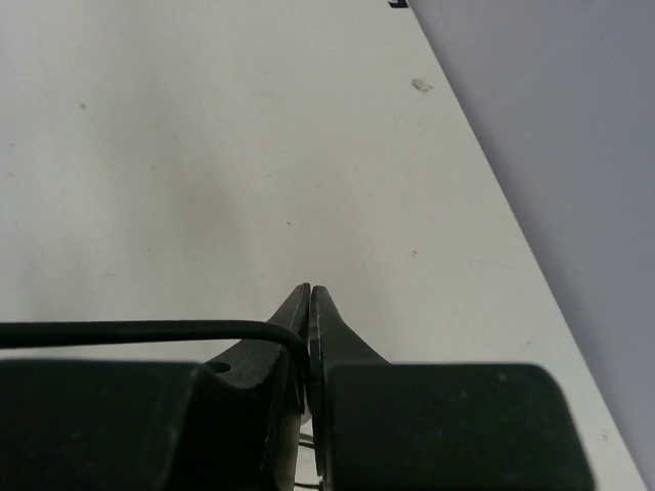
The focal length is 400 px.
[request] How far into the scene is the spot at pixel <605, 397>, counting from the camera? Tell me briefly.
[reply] The spot at pixel <605, 397> lies at roughly 48.1 cm from the camera.
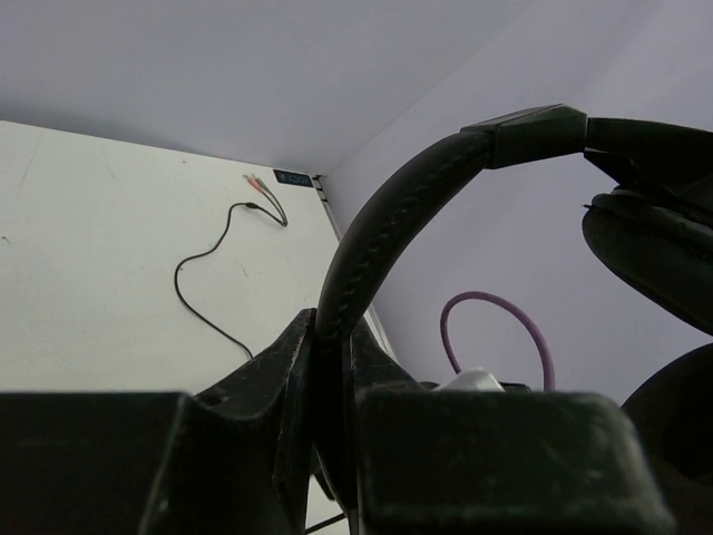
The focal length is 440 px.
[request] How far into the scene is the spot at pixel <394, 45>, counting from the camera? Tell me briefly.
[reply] The spot at pixel <394, 45> lies at roughly 71.7 cm from the camera.
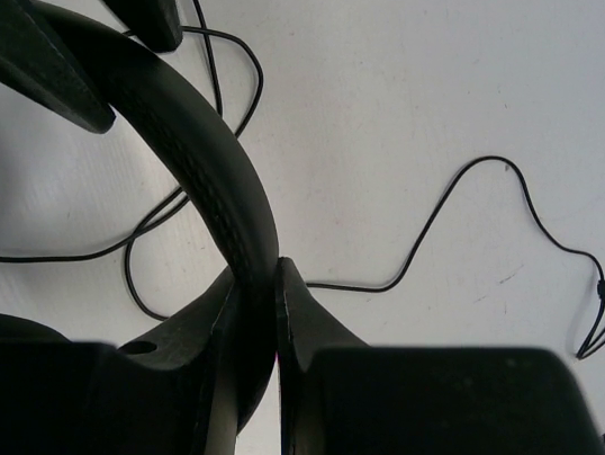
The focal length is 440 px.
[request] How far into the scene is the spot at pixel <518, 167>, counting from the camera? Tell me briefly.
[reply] The spot at pixel <518, 167> lies at roughly 42.0 cm from the camera.
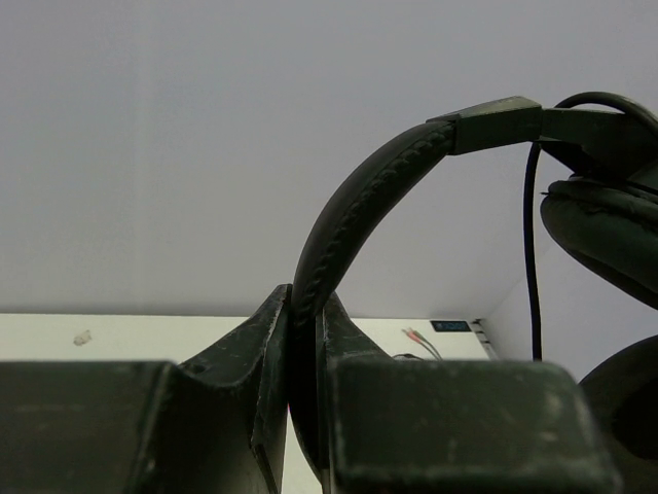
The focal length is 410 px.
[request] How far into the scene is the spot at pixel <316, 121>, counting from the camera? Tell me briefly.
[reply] The spot at pixel <316, 121> lies at roughly 56.9 cm from the camera.
